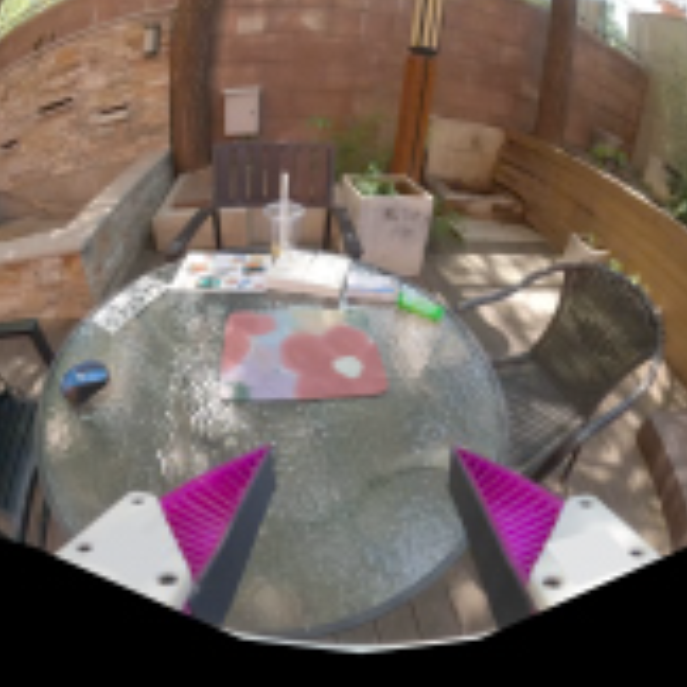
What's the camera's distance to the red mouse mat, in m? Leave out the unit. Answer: 0.60
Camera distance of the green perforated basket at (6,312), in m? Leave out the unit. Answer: Not found.
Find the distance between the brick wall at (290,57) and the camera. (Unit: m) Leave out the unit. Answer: 2.55
